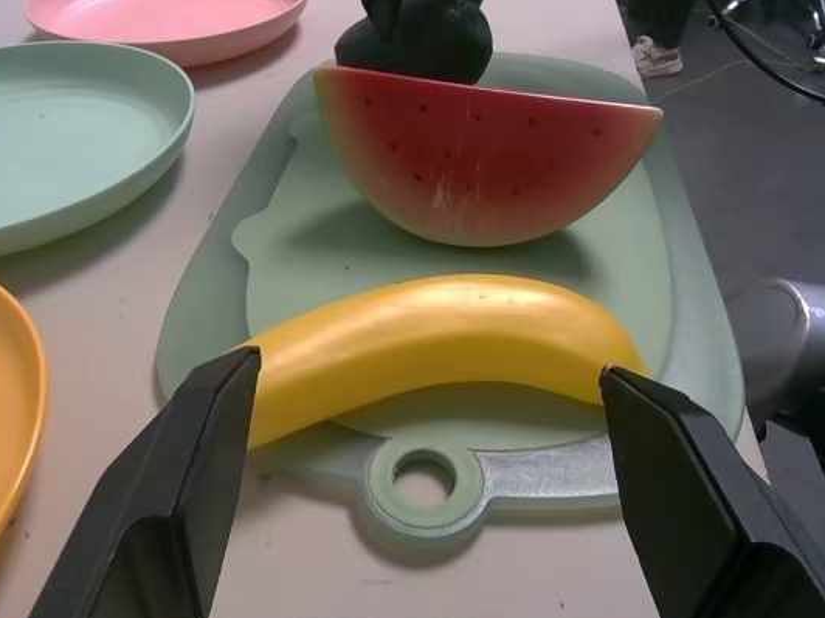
Input: Counting pixel columns from the left edge, does the pink plate at column 191, row 17 come after the middle column?
Output: no
Input: If this photo were cropped to just its right half, would most of the pink plate at column 191, row 17 survive the crop?
Output: no
Input: Counting pixel rows from the top of the image, which of the banana or the watermelon wedge has the lower row index?
Output: the watermelon wedge
Input: If the photo were rotated 90 degrees clockwise, which would be further left: the watermelon wedge or the banana?
Output: the banana
